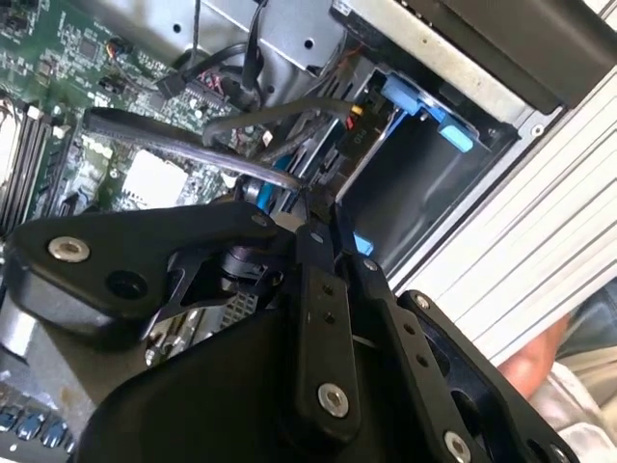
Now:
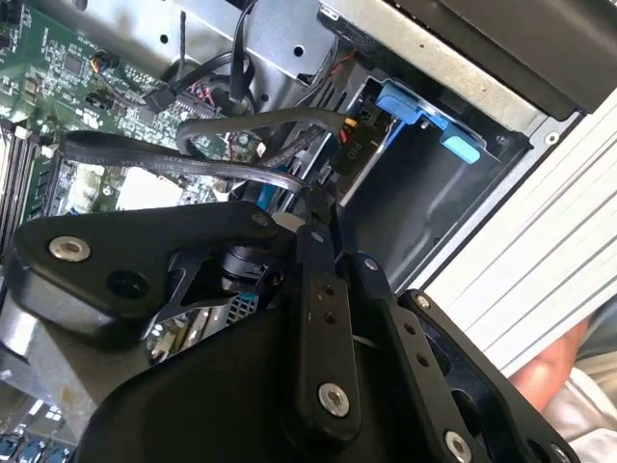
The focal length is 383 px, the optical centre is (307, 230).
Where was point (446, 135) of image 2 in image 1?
[443, 124]
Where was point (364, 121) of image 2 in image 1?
[370, 108]
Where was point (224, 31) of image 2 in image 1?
[239, 22]
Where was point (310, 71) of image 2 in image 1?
[319, 64]
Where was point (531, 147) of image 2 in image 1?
[519, 137]
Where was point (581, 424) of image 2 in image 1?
[562, 418]
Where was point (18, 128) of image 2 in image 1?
[31, 108]
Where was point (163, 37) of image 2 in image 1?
[176, 26]
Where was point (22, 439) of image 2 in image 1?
[22, 412]
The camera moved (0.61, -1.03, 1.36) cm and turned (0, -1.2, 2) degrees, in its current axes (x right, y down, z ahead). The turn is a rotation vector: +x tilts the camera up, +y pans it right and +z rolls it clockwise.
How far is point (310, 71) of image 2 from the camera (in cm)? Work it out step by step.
Same point in image 1: (319, 64)
Lens distortion: small
With the camera's turn undone = (319, 64) rotated by (0, 1.2, -2) degrees = (321, 63)
Parallax in x = 321 - 310 = 11 px
Pixels from centre = 321 - 307 = 14 px
Depth = (focal length * move right - pixels from centre * move ahead) / parallax = (383 * 0.61 - 14 * 1.36) / 11 = (233.63 - 19.04) / 11 = 214.59 / 11 = 19.5 cm
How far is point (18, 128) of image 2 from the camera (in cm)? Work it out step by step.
Same point in image 1: (31, 108)
Lens distortion: small
With the camera's turn undone = (31, 108) rotated by (0, 1.2, -2) degrees = (39, 119)
Parallax in x = 39 - 18 = 21 px
Pixels from centre = 39 - 307 = -268 px
Depth = (focal length * move right - pixels from centre * move ahead) / parallax = (383 * 0.61 - (-268) * 1.36) / 21 = (233.63 - (-364.48)) / 21 = 598.11 / 21 = 28.5 cm
